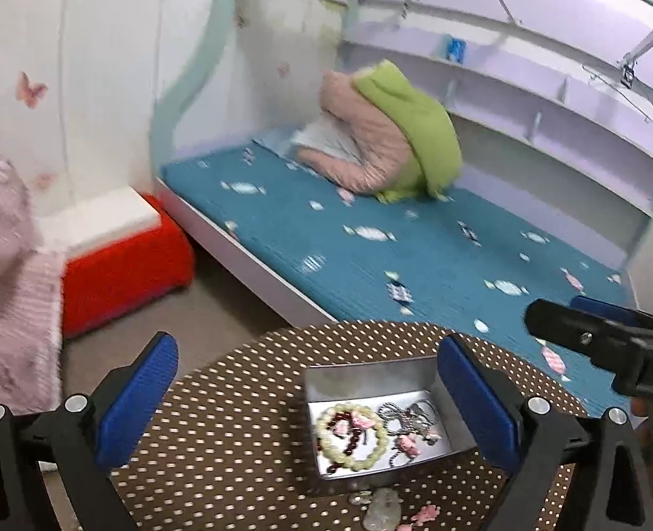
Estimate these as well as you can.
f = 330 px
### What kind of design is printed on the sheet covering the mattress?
It has a pattern of wrapped candies scattered over a teal-blue background.

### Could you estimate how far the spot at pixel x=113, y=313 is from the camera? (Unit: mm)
approx. 1010 millimetres

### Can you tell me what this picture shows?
Robot gripper jaws with blue pads reach over a round table holding an open metal tin of jewelry, in a bedroom with a bed behind it.

